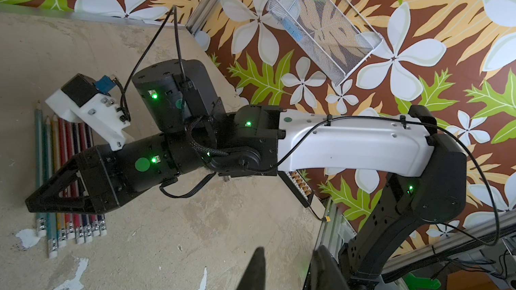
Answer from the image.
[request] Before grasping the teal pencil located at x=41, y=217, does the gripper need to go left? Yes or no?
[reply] yes
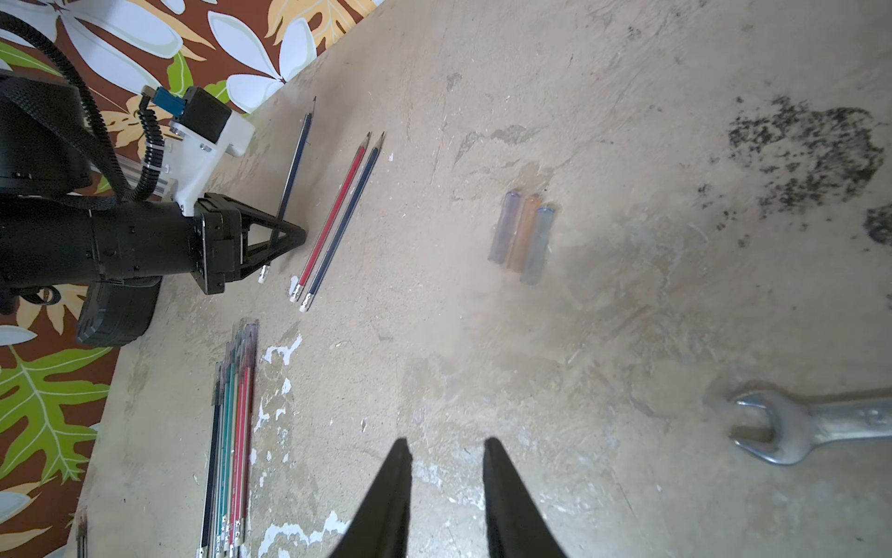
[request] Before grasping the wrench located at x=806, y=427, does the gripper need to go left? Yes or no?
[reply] no
